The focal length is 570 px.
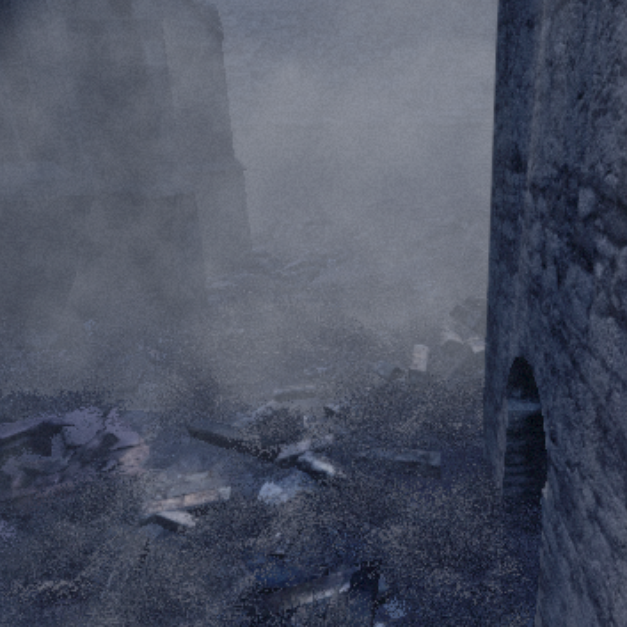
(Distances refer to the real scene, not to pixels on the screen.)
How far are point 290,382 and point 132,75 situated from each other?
16.0 ft

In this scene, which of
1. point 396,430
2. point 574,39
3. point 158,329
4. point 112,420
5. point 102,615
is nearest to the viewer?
point 574,39

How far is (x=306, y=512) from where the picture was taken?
16.0 ft

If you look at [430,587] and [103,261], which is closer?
[430,587]

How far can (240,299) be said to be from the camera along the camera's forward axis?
36.2ft

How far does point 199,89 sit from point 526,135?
9.63 meters

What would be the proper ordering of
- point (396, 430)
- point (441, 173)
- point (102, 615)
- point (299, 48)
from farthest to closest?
point (299, 48) → point (441, 173) → point (396, 430) → point (102, 615)

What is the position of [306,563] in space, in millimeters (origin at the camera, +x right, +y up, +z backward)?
(-19, -2045, -4705)

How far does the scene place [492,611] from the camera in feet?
12.4

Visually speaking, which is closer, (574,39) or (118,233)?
(574,39)

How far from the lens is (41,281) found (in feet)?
30.1

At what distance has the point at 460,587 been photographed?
3835 millimetres

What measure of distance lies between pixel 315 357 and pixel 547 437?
16.6ft

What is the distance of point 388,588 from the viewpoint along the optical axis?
4.26m

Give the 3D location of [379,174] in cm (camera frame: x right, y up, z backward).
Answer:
(261, 520, -2122)

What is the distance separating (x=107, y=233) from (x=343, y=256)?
5.46 meters

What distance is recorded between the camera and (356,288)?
10590mm

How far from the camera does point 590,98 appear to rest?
2.27m

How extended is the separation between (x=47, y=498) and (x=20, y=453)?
93 centimetres

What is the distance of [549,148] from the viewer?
115 inches

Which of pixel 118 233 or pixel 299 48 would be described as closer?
pixel 118 233

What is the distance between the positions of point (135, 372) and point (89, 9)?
5101mm

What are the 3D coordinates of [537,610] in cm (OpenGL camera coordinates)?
(143, -188, -341)
